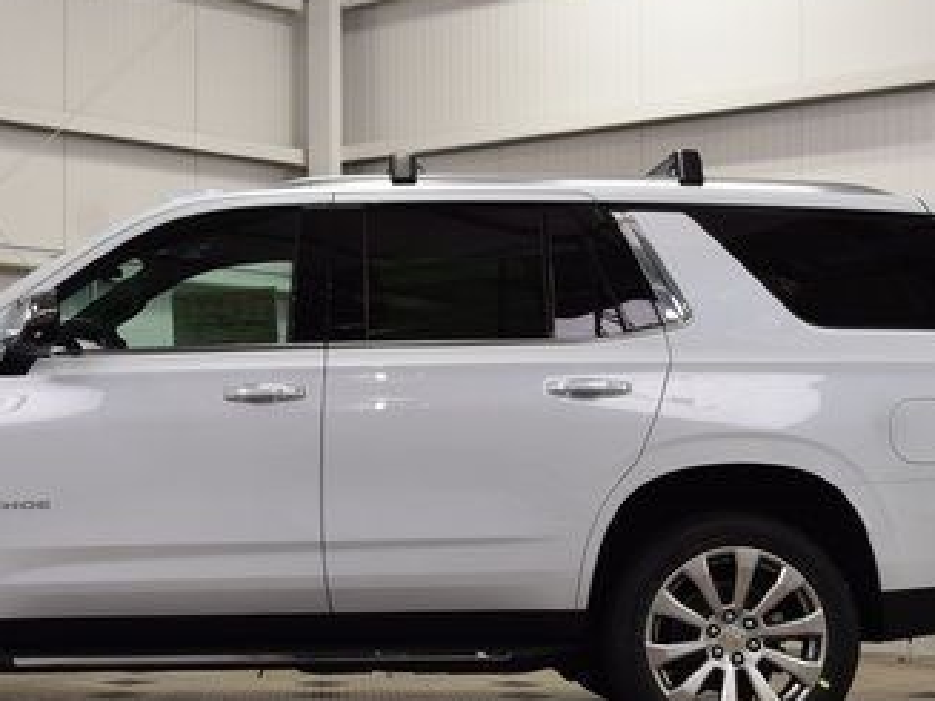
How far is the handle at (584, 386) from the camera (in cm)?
708.5
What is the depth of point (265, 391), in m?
7.055
